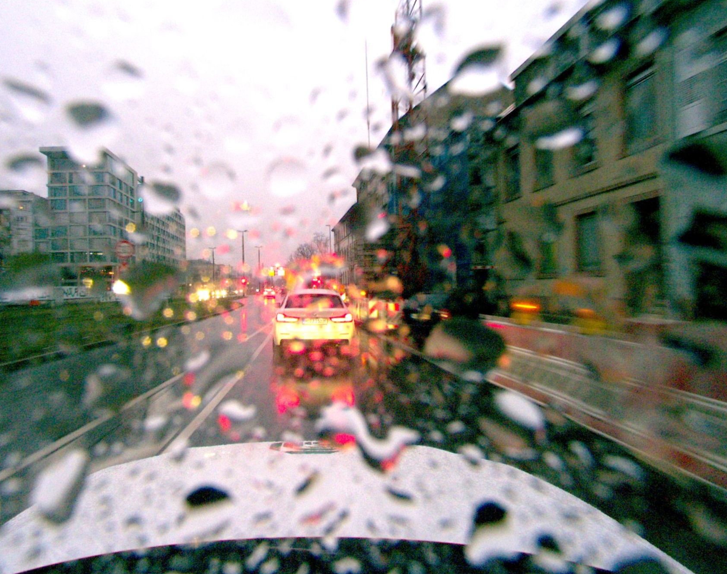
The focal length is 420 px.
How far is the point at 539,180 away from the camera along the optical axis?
728 inches

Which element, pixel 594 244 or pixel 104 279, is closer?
pixel 104 279

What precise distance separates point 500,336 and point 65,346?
9.78 m

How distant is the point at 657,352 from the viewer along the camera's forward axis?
11.7 feet

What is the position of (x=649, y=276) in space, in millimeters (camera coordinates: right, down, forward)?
(8394, -326, 14244)

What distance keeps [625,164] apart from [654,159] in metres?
0.96

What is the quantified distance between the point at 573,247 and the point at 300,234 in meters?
62.6

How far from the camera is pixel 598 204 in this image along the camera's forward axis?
15.3 meters

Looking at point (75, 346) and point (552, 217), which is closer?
point (75, 346)

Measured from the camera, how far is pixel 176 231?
41.5 ft

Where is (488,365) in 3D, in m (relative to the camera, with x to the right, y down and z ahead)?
(1.76, 1.15, 6.64)

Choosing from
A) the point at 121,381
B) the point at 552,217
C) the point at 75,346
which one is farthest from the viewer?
the point at 552,217

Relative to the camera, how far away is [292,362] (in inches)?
320

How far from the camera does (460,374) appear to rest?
7668 millimetres

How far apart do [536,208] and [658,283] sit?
5.61 m

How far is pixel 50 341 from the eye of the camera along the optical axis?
35.5ft

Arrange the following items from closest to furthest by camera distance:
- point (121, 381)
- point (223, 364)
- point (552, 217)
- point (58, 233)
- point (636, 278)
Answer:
point (223, 364) < point (58, 233) < point (121, 381) < point (636, 278) < point (552, 217)

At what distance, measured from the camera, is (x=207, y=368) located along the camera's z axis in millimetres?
7636

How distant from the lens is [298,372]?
8142 millimetres

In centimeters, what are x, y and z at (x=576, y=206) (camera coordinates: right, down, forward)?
(732, -283, 1630)

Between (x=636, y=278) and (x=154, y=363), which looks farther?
(x=636, y=278)

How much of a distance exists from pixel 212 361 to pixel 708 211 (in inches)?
498

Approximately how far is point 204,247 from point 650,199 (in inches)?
523
